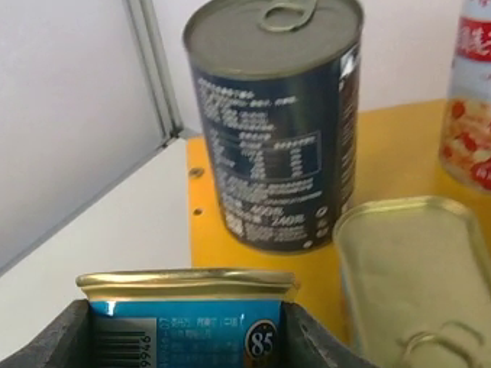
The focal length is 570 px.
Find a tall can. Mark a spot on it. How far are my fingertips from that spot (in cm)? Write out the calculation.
Where the fingertips would meet: at (188, 313), depth: about 14.9 cm
Tall can: at (273, 47), depth: about 22.5 cm
Ahead = object depth - fingertip depth = 22.5 - 14.9 = 7.6 cm
Right of the fingertips: about 3.3 cm
Down from the fingertips: about -9.7 cm
Straight-line distance = sqrt(ahead^2 + right^2 + down^2) = sqrt(7.6^2 + 3.3^2 + (-9.7)^2) = 12.8 cm
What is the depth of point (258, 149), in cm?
23.9
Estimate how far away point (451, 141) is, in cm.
29.1
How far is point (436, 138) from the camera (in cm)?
32.6
